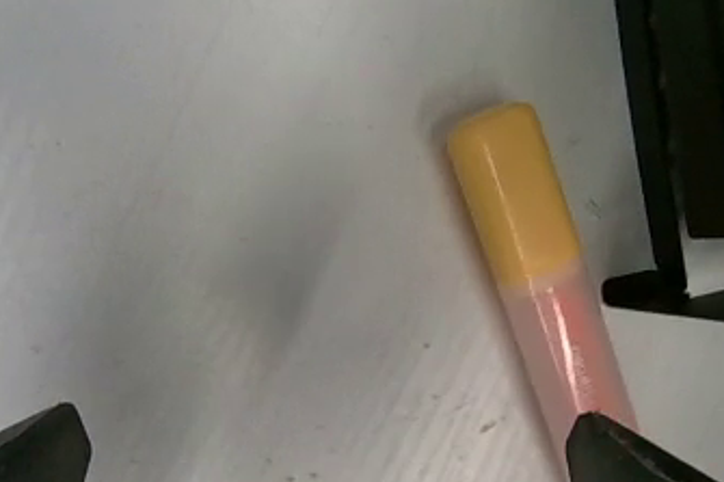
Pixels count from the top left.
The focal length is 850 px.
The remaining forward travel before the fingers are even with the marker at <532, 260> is 2.5 inches.
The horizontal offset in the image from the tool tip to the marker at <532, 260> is 1.9 inches to the right.
